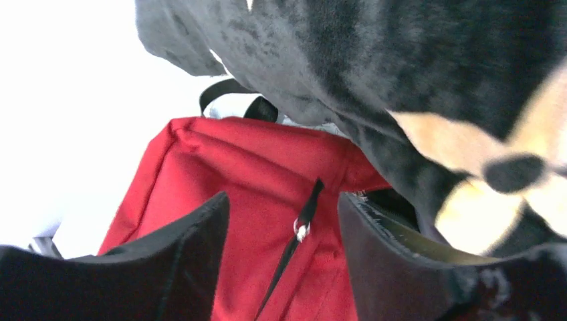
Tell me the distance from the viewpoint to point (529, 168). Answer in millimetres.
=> It's roughly 141 mm from the lens.
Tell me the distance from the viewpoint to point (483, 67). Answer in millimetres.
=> It's roughly 125 mm from the lens.
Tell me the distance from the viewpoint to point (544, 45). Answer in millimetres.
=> It's roughly 109 mm from the lens.
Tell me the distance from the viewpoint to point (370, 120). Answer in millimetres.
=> It's roughly 195 mm from the lens.
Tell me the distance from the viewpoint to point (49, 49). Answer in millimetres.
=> It's roughly 423 mm from the lens.
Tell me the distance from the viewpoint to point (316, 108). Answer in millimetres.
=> It's roughly 232 mm from the lens.
